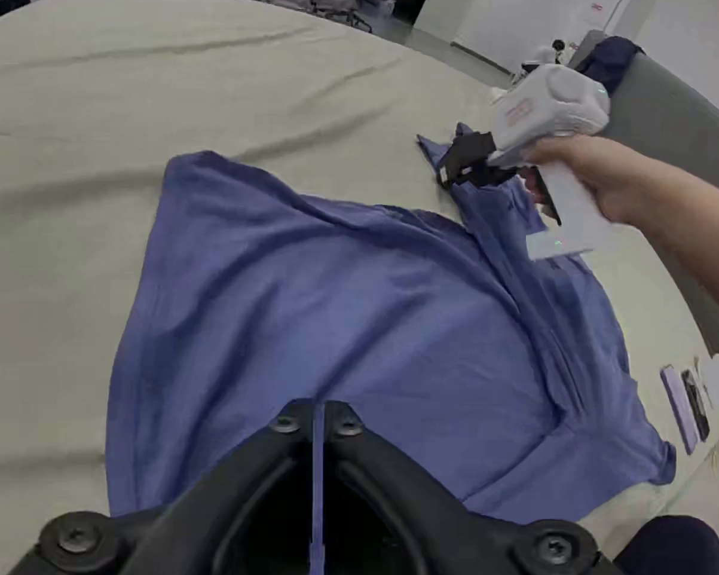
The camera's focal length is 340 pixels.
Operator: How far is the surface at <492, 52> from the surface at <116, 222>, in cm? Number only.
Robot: 848.0
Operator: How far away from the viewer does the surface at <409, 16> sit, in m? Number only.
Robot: 5.535
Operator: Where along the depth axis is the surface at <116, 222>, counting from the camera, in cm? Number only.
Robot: 21.3
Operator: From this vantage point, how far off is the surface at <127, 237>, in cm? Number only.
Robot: 21.1
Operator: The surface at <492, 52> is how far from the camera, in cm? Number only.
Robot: 610.0
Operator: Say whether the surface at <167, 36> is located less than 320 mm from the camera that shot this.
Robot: No
